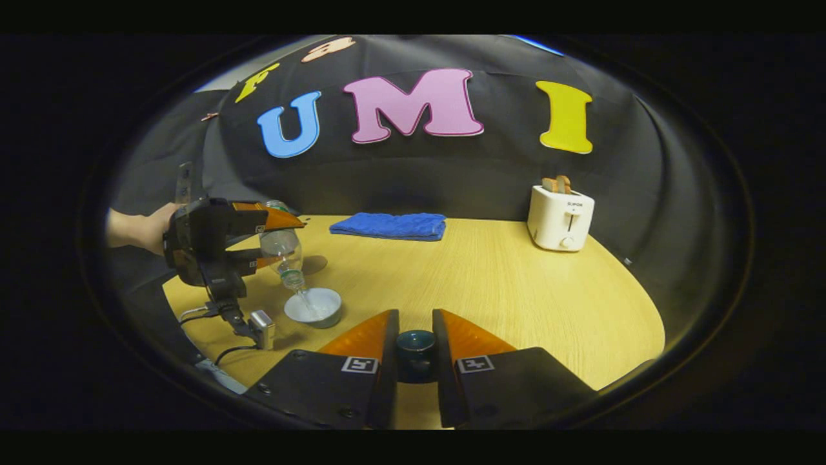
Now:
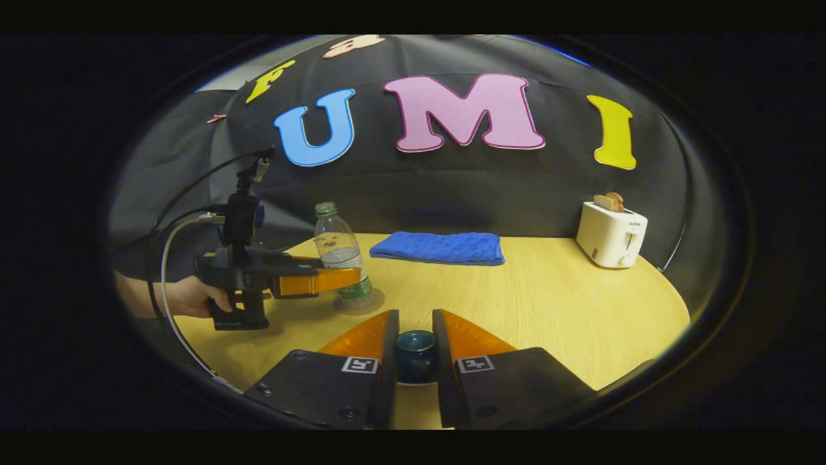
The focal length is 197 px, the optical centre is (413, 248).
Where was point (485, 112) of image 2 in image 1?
[426, 105]
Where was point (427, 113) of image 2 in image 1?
[376, 110]
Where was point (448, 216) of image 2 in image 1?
[398, 198]
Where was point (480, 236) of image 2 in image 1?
[428, 216]
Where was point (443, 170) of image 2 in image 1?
[392, 157]
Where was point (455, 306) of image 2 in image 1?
[379, 270]
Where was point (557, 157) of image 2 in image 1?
[499, 142]
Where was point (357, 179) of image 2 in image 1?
[323, 167]
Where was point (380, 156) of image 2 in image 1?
[340, 147]
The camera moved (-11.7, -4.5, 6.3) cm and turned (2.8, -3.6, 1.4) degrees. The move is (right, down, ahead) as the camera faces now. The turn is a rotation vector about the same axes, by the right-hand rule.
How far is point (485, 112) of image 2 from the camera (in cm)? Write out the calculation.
Same point in image 1: (426, 105)
Lens distortion: too large to triangulate
Estimated depth ≈ 30.9 cm
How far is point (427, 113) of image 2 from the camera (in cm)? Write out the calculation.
Same point in image 1: (376, 110)
Lens distortion: too large to triangulate
Estimated depth ≈ 34.7 cm
